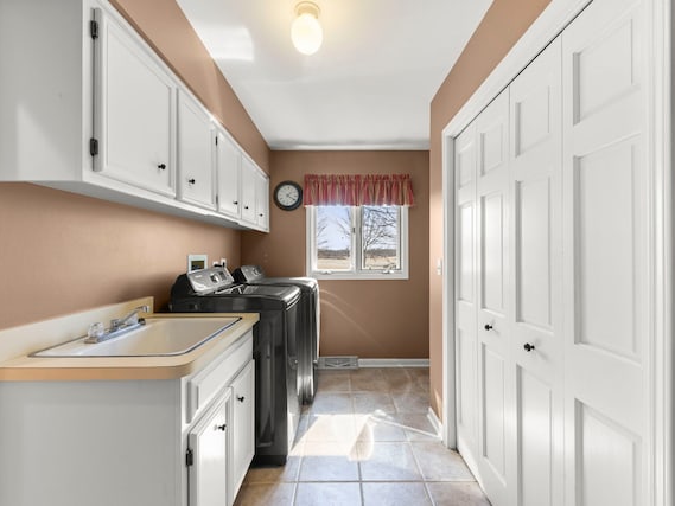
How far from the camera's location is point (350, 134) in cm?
368

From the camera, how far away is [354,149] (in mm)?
4106

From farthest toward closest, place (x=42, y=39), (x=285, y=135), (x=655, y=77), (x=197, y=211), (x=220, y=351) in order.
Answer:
(x=285, y=135), (x=197, y=211), (x=220, y=351), (x=42, y=39), (x=655, y=77)

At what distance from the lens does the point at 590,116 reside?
111cm

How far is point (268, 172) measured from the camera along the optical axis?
13.4 feet

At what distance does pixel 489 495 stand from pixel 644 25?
1.99 metres

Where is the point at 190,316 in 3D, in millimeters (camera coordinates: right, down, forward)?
(-762, 331, 1927)

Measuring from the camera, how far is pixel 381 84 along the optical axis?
2.62 meters

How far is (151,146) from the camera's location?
1473 mm

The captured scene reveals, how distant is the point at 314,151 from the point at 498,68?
268 cm

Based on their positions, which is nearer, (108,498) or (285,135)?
(108,498)

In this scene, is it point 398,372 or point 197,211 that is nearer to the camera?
point 197,211

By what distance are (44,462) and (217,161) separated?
1679mm

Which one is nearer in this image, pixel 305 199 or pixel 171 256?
pixel 171 256

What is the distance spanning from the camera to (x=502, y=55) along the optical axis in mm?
1648

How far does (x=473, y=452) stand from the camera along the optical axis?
205 cm

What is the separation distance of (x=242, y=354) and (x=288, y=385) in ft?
1.61

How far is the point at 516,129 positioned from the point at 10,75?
1.77m

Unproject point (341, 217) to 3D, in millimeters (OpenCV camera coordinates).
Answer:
(40, -402, 4207)

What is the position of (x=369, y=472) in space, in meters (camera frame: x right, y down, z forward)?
(0.18, 1.24, 2.11)

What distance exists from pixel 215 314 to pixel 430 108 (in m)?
2.27

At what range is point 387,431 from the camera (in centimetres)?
258

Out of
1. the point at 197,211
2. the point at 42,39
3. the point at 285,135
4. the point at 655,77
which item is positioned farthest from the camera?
the point at 285,135
